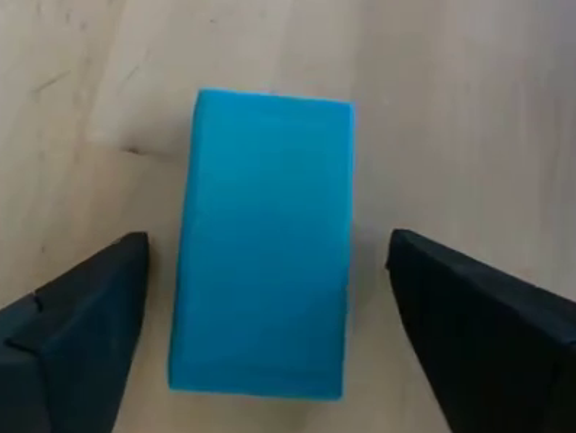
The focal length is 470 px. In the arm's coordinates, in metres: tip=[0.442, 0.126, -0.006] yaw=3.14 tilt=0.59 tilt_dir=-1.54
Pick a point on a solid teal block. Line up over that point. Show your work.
Solid teal block: at (263, 241)
Going straight down, the gripper lands at: (279, 256)
Error right in the picture ≈ -0.005 m
Error up in the picture ≈ 0.002 m
Picture right, in the arm's axes = (cos(yaw), sin(yaw)) = (cos(3.14), sin(3.14)) = (-1.000, 0.002)
Picture up, in the arm's axes = (-sin(yaw), cos(yaw)) = (-0.002, -1.000)
Move = error right × picture right + error up × picture up = -0.005 × (-1.000, 0.002) + 0.002 × (-0.002, -1.000) = (0.005, -0.002) m
New position = tip + move = (0.442, 0.126) + (0.005, -0.002) = (0.447, 0.124) m
Length of the move = √(0.005² + (-0.002)²) = 0.005 m
Already lined up (within 0.02 m)? 0.005 < 0.02, so yes
